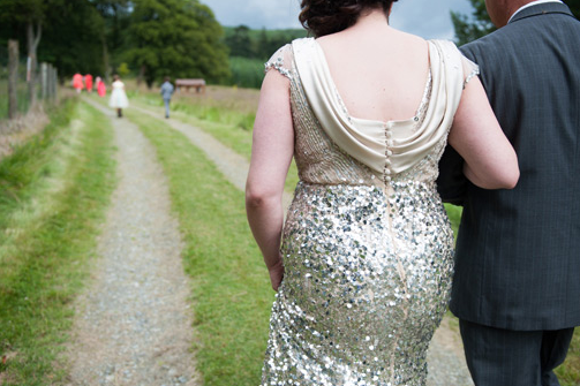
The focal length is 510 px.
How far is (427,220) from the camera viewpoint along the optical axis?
1.71m

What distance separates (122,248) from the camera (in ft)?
19.2

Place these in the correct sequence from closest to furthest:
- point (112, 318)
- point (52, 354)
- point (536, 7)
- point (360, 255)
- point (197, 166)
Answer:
point (360, 255), point (536, 7), point (52, 354), point (112, 318), point (197, 166)

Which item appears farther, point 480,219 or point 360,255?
point 480,219

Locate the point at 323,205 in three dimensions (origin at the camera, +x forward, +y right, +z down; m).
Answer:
(1.67, 0.11, 0.04)

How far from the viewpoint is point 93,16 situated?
4825 centimetres

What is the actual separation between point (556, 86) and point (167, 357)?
10.0 ft

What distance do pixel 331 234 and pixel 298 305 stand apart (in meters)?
0.29

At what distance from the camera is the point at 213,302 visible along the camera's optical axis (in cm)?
444

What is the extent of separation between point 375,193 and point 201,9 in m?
64.0

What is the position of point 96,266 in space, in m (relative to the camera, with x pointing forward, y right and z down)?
(5.23, -1.99, 0.76)

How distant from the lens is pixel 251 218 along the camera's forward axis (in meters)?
1.76

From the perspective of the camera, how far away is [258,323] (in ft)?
13.6

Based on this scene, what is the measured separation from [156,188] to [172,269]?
3662 millimetres

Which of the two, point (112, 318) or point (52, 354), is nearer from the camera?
point (52, 354)

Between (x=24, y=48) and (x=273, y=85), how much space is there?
50570 mm

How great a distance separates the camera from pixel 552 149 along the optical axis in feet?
5.95

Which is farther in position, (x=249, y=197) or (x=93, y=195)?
(x=93, y=195)

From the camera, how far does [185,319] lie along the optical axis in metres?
4.24

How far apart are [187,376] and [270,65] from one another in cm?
253

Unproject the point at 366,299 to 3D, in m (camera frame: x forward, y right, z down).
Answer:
(1.65, 0.25, 0.34)

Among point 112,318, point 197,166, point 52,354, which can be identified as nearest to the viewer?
point 52,354

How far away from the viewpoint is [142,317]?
14.1 ft
